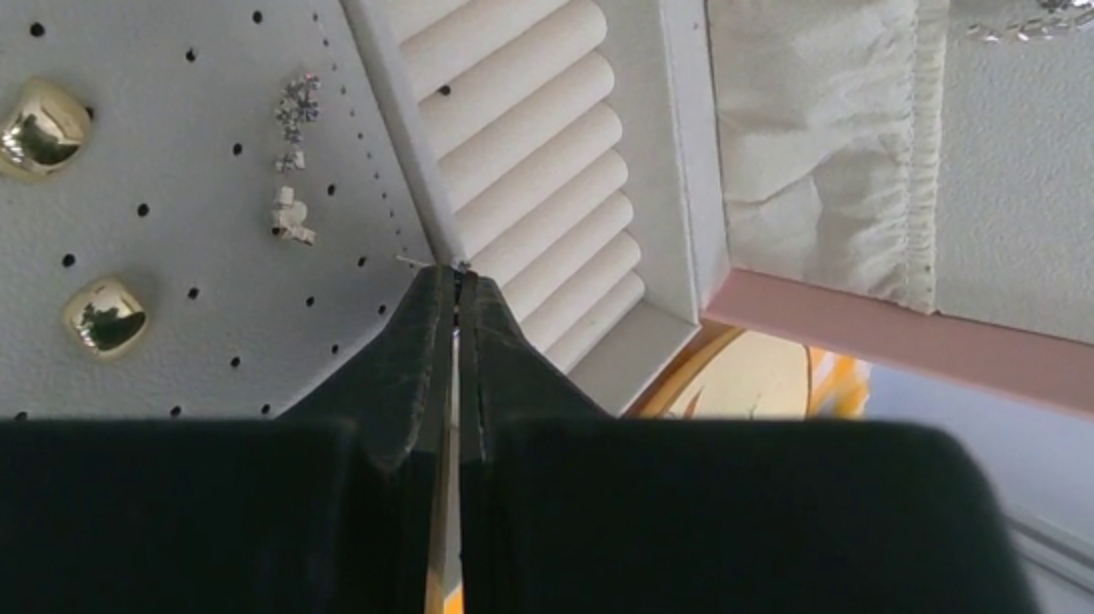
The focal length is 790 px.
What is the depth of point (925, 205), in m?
0.18
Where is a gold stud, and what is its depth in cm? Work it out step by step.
Position in the image: (47, 127)
Edges: (8, 175), (69, 96)
Span in pixels = sqrt((69 - 8)^2 + (175 - 96)^2) = 100 px
True span: about 1.2 cm
Distance = focal length * true span / span in pixels = 790 * 1.2 / 100 = 9.5 cm
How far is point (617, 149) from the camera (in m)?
0.20
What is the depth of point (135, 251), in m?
0.11
